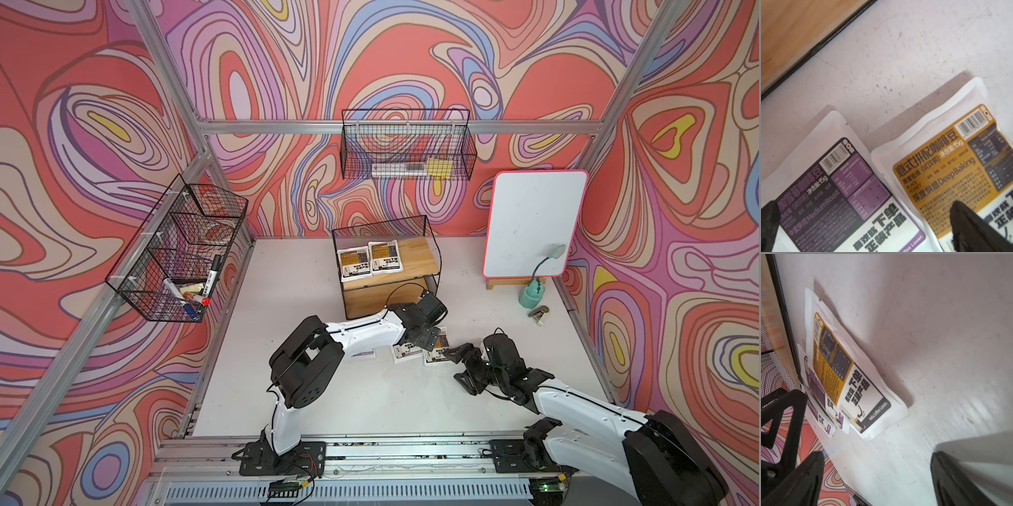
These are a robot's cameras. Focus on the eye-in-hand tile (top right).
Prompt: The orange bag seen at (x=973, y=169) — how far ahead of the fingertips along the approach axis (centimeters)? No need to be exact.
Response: 3

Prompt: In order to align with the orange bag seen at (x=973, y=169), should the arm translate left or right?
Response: right

